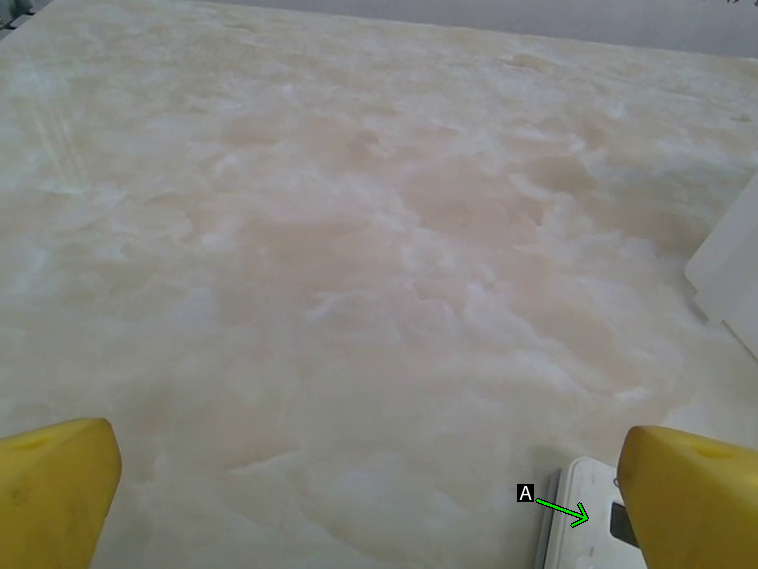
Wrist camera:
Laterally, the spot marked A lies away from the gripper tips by 6.0 cm to the right.
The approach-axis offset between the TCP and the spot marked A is 2.4 cm.
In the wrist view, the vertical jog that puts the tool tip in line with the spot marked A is 5.1 cm down.
